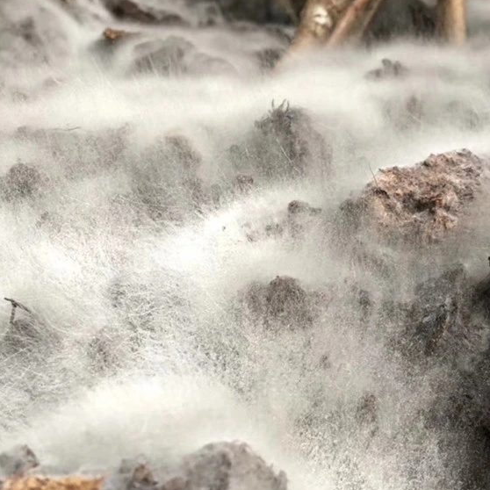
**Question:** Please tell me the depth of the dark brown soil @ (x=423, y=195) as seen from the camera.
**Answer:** 22.6 cm

